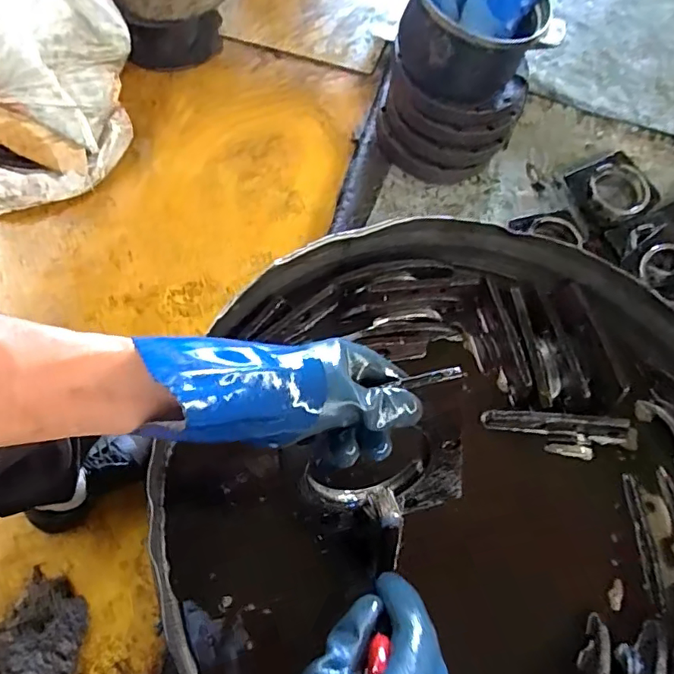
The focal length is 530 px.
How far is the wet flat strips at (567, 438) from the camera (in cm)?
53.0
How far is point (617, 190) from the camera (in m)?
1.083
